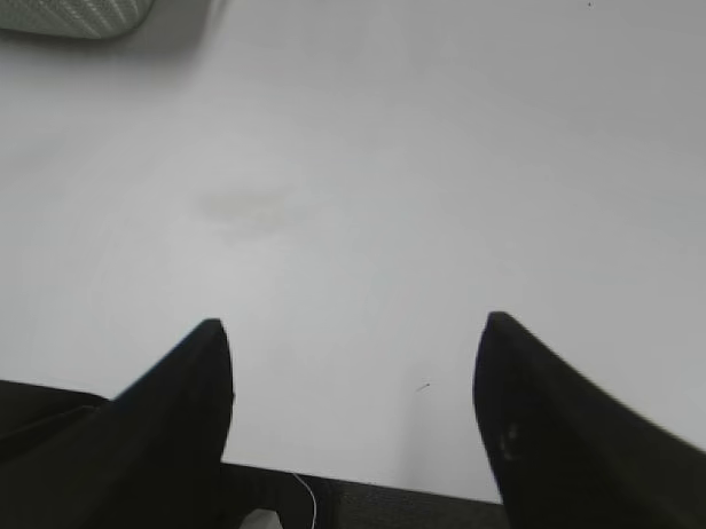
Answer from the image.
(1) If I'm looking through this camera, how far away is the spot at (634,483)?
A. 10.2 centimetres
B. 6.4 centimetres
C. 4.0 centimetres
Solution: B
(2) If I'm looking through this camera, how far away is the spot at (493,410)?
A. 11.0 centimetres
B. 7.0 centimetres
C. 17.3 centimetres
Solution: A
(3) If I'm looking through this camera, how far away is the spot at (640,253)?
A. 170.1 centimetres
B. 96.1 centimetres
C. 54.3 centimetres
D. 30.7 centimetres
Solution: D
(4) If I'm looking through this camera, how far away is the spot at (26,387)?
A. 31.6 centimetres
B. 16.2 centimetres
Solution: A
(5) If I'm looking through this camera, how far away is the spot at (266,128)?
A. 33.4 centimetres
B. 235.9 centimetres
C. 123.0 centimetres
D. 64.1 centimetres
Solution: A
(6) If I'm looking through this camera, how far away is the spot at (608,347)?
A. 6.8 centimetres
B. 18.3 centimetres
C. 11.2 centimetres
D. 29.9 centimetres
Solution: D
